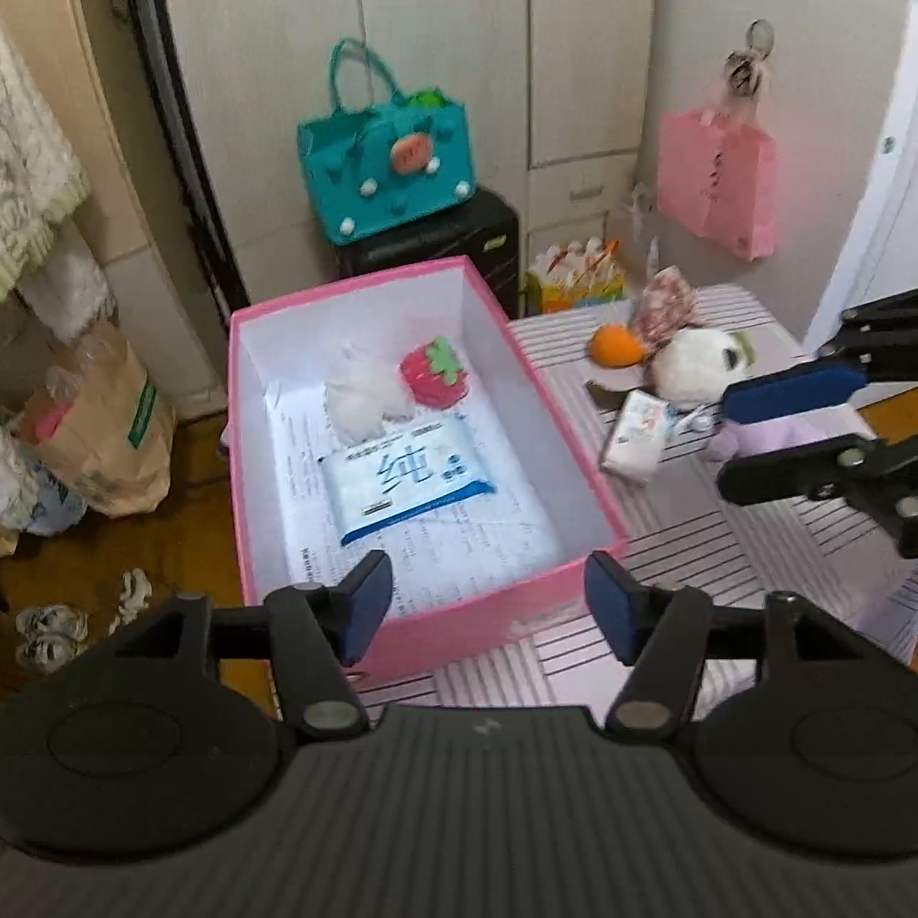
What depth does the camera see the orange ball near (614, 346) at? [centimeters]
around 48.1 cm
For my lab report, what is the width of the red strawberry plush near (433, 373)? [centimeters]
around 5.0 cm
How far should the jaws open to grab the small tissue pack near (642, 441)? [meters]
around 0.048 m
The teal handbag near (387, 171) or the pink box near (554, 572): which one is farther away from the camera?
the teal handbag
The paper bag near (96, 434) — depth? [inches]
around 31.9 in
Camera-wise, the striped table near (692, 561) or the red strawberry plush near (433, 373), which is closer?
the striped table
